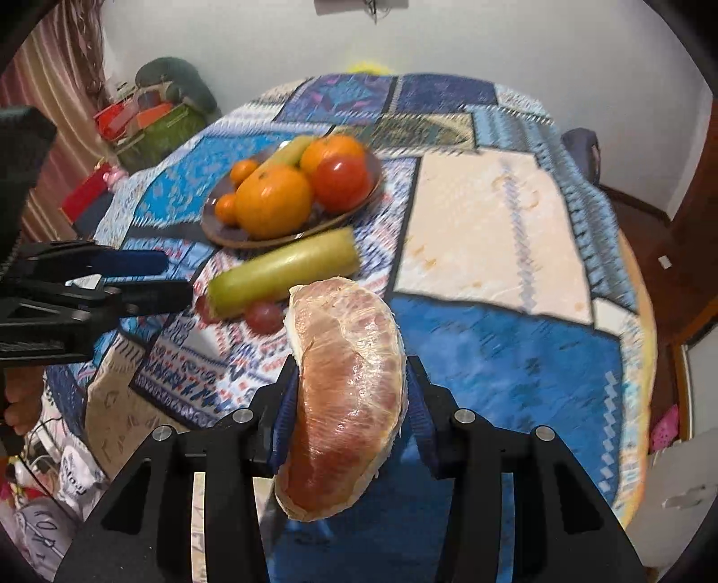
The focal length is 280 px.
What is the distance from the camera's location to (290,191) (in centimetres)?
19.7

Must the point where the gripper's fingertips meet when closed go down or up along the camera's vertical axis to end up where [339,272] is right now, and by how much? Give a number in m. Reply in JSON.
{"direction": "up", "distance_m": 0.053}

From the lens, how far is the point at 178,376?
0.545 feet

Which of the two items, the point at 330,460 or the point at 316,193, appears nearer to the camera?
the point at 330,460

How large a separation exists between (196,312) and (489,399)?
224 millimetres

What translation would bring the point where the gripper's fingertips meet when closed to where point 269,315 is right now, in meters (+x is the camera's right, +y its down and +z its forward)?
(-0.055, -0.025, 0.048)

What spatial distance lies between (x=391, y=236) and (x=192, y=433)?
199mm

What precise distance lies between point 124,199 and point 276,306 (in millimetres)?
396

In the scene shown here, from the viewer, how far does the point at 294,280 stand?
0.18m

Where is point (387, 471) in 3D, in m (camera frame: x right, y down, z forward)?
(0.020, 0.095, 0.130)

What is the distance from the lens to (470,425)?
0.230 ft

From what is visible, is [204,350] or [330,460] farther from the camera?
[204,350]

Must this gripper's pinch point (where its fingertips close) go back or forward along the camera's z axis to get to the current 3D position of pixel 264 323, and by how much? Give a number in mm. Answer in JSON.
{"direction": "forward", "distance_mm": 49}

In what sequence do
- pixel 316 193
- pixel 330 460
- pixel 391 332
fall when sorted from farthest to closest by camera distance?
pixel 316 193 → pixel 391 332 → pixel 330 460

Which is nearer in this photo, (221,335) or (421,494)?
(421,494)

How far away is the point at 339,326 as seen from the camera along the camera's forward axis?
0.369 ft

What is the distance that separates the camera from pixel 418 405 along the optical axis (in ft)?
0.29

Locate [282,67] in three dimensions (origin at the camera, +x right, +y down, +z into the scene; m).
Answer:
(-0.342, -1.159, 1.014)

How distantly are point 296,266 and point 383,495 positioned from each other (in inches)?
5.96

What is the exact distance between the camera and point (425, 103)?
0.42 metres

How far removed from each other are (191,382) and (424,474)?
15.9 centimetres

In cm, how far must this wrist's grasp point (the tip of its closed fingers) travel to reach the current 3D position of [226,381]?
9.0

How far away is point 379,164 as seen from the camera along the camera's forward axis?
25.5cm

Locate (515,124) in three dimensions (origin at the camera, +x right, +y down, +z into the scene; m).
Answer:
(0.278, -0.292, 0.340)

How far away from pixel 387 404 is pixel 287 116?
1.758 feet

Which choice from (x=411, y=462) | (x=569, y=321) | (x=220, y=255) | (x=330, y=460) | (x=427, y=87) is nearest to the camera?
(x=330, y=460)

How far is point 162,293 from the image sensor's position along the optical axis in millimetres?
117
